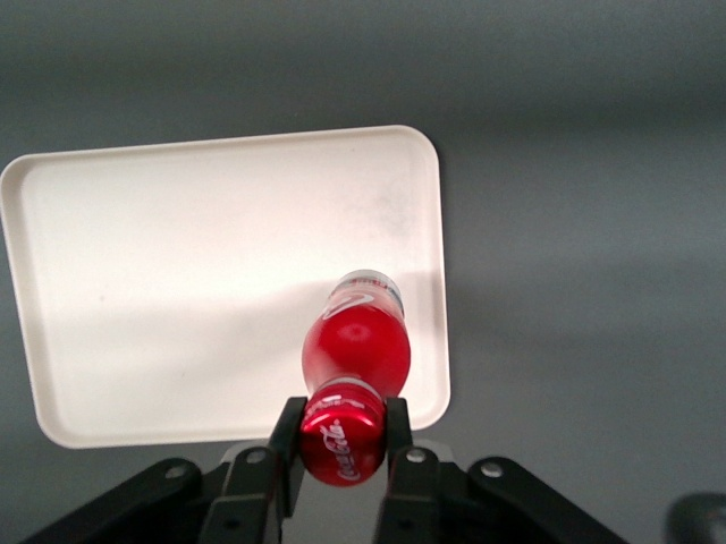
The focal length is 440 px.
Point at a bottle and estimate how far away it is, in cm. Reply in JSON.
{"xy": [356, 348], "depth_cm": 18.0}
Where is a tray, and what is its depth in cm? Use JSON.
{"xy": [175, 266], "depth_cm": 38.7}
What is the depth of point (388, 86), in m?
0.367
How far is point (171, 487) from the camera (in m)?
0.098
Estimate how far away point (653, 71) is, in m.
0.364
